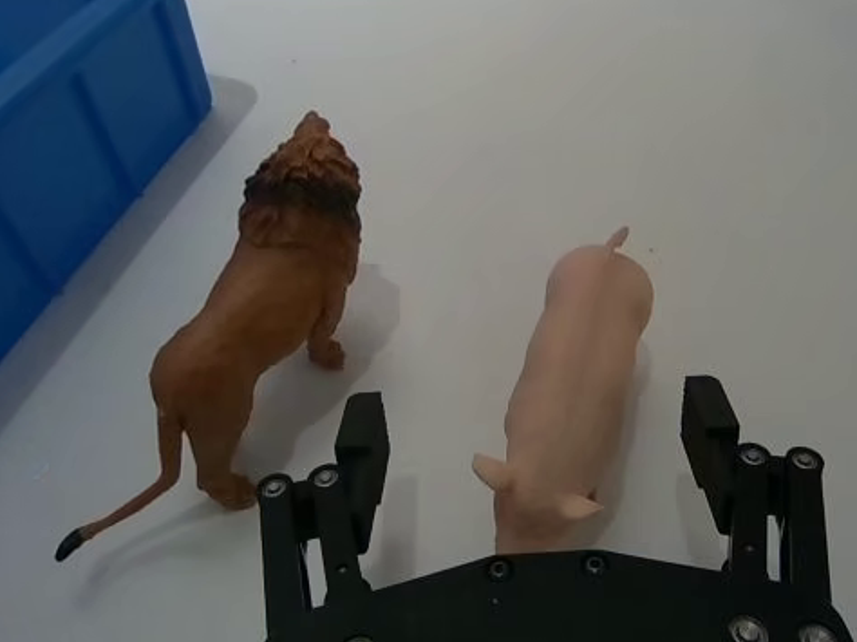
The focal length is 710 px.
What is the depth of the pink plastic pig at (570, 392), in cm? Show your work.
Actual span ≈ 3.0 cm
Edges: (520, 377), (627, 410)
Span in the image = √((627 − 520)² + (410 − 377)²) = 112 px
Distance = focal length × actual span / span in the image = 710 × 3.0 / 112 = 19.0 cm
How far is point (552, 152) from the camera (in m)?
0.299
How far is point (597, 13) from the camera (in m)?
0.379
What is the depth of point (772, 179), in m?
0.300
